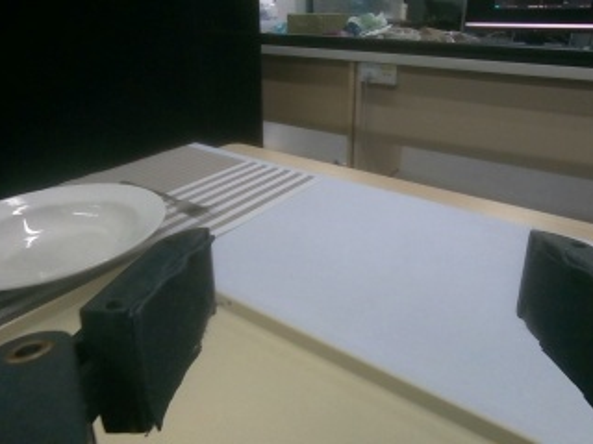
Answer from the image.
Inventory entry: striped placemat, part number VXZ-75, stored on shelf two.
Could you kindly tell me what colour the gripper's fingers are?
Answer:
The gripper's fingers are a dark, nearly black colour.
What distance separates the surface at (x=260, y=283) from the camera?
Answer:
about 37.3 cm
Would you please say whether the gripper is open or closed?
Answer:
It is open.
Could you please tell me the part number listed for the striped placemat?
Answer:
The part number listed for the striped placemat is VXZ-75.
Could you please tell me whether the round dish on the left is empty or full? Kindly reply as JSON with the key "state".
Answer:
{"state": "empty"}
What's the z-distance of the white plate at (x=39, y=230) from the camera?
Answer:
about 45.1 cm
